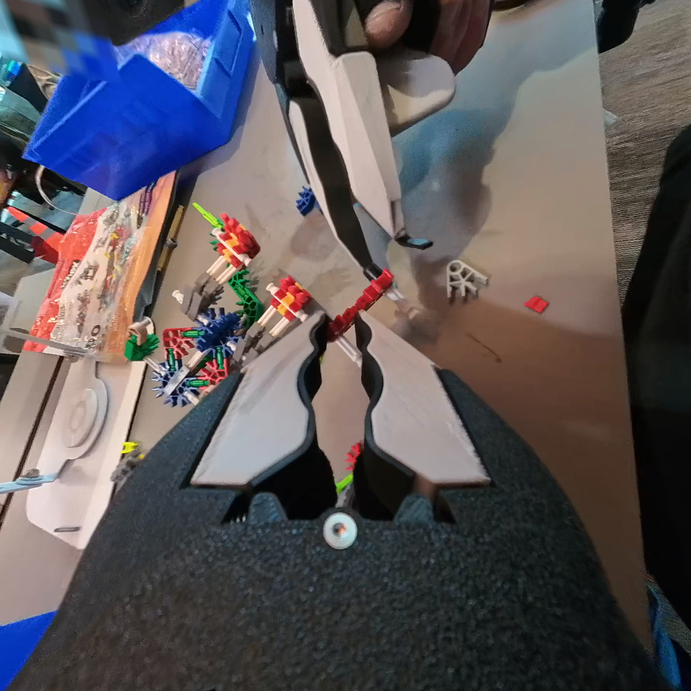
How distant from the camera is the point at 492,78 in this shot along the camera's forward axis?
0.199 metres

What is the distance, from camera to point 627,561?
0.111 meters

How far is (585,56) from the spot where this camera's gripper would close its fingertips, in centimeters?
21.3

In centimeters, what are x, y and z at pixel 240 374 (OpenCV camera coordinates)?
(-3.4, 0.9, 9.3)

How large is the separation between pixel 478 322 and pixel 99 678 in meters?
0.171

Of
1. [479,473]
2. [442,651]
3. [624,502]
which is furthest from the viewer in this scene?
[624,502]

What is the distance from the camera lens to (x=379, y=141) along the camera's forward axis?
0.367 feet

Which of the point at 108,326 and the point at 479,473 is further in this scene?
the point at 108,326

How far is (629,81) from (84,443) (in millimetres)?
1884

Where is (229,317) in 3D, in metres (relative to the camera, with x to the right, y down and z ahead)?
(-0.083, -0.020, 0.208)

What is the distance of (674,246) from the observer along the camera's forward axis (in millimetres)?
128

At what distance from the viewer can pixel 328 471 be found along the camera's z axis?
17.5cm

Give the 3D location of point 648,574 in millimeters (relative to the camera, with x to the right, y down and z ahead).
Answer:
(121, 91, 115)

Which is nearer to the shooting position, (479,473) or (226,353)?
(479,473)

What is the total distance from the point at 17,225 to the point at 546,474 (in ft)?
20.041

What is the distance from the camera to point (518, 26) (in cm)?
20.0

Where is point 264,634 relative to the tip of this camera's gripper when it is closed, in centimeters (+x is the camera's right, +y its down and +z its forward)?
(-1.1, 5.6, -11.1)

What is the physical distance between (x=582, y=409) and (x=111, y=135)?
1.700ft

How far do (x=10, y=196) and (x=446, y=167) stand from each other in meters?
4.579

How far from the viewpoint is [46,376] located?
1.350ft

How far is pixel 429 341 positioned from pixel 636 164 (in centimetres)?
140.1

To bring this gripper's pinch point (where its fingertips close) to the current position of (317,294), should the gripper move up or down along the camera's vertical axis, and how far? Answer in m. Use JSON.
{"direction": "up", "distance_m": 0.023}

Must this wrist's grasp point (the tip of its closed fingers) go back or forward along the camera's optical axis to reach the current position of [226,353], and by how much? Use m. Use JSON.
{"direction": "forward", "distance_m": 0.067}

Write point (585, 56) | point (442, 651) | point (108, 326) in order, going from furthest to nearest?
point (108, 326)
point (585, 56)
point (442, 651)

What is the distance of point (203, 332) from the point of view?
0.706 feet

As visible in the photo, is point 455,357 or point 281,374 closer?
point 281,374

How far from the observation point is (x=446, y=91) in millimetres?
124
